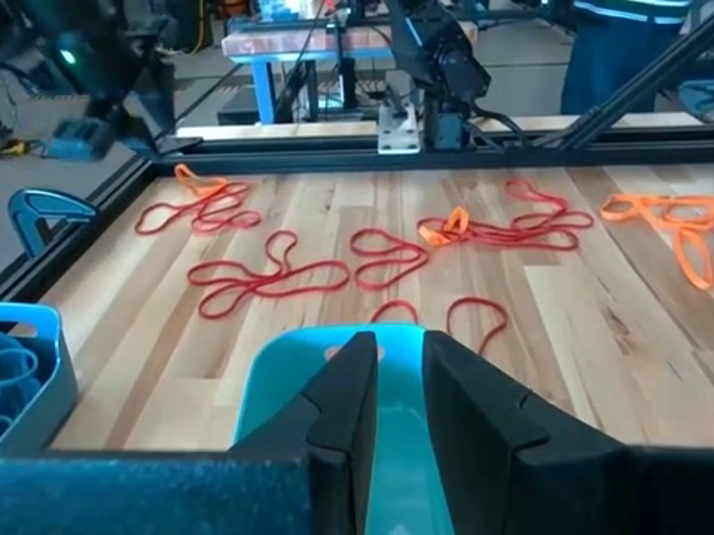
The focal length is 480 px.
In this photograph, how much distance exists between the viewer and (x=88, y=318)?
380 mm

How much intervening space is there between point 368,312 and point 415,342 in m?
0.105

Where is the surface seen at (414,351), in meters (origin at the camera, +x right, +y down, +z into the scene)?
(0.032, 0.047, 0.268)

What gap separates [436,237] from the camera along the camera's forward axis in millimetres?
440

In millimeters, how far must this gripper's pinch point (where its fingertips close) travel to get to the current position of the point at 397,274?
298

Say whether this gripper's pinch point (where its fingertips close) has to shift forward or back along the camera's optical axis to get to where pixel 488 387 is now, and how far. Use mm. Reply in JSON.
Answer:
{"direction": "back", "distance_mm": 33}

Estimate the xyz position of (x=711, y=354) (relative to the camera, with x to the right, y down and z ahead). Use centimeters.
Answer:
(23.3, 5.7, 31.1)

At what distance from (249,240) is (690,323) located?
0.370 metres

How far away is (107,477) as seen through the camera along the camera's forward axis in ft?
0.114

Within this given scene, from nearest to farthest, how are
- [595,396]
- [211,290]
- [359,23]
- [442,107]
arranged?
[595,396]
[211,290]
[442,107]
[359,23]

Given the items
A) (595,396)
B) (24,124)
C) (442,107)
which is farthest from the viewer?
(24,124)

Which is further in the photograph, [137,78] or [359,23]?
[359,23]

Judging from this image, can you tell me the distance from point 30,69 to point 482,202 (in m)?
0.431

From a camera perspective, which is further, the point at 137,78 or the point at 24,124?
the point at 24,124

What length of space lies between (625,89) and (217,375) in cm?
51.1

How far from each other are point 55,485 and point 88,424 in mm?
307

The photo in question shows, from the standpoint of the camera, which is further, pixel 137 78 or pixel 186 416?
pixel 137 78

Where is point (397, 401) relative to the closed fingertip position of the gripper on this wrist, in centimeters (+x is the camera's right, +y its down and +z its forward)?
(1.4, 6.1, 17.9)

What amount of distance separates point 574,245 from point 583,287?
0.061m

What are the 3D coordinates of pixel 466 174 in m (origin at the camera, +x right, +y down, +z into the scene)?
(0.127, -0.108, 0.560)

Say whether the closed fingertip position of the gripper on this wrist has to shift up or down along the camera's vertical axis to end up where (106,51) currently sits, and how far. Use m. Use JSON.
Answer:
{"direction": "up", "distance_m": 0.203}

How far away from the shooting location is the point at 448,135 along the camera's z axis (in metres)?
0.561

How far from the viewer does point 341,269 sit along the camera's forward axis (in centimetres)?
41.5

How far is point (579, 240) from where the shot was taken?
1.419 feet

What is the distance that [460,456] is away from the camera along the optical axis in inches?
3.08

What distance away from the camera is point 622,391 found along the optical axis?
0.291m

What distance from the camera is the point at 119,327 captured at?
0.369 metres
